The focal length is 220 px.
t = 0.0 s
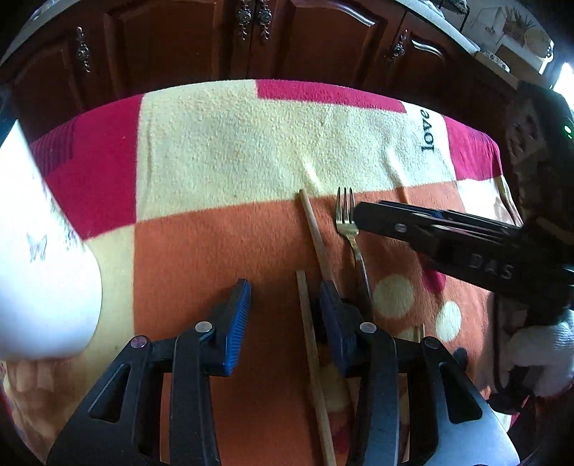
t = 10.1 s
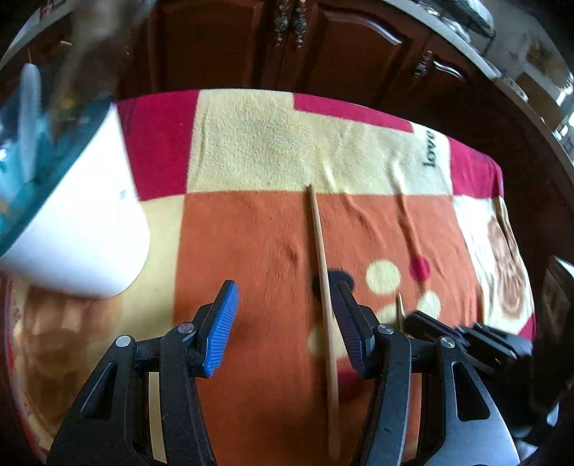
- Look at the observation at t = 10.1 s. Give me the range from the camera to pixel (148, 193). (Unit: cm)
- 17 cm, roughly.
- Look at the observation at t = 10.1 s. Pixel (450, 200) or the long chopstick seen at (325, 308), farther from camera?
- Pixel (450, 200) is farther.
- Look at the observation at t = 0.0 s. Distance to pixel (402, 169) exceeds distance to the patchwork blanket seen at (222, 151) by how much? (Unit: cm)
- 5 cm farther.
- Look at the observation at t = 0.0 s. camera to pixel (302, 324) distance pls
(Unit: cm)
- Approximately 12 cm.
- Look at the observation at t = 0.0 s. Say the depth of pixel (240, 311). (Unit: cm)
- Somewhere near 10 cm.
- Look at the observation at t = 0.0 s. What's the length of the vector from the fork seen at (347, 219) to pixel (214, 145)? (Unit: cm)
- approx 11 cm
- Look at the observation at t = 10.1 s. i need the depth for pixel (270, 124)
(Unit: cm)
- Roughly 19 cm from the viewpoint.
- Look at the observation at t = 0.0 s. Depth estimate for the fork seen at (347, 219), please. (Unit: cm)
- About 16 cm from the camera.
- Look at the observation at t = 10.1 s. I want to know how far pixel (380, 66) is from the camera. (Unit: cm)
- 47 cm or so.
